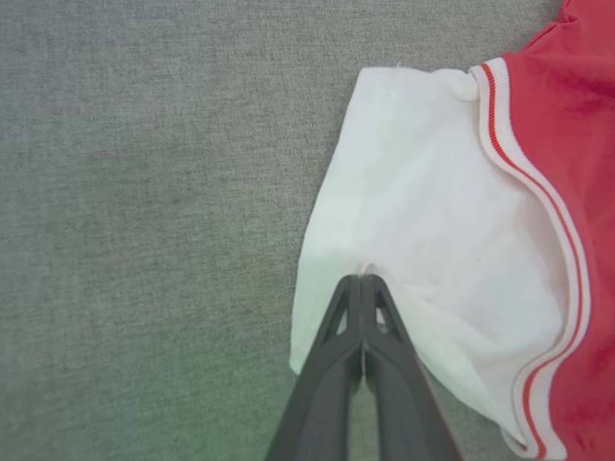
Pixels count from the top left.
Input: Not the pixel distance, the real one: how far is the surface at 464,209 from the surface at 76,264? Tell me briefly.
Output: Roughly 0.152 metres in a straight line.
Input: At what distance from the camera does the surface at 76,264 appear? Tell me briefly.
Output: Approximately 0.147 metres.
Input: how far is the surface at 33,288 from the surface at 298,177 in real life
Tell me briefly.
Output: Roughly 0.104 metres.
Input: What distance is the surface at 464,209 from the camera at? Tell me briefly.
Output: 0.148 metres, roughly.
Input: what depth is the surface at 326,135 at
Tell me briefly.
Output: Close to 0.158 metres.
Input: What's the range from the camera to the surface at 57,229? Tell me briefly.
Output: 0.147 metres from the camera.
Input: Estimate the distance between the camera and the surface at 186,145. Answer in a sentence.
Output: The camera is 0.154 metres from the surface at 186,145.
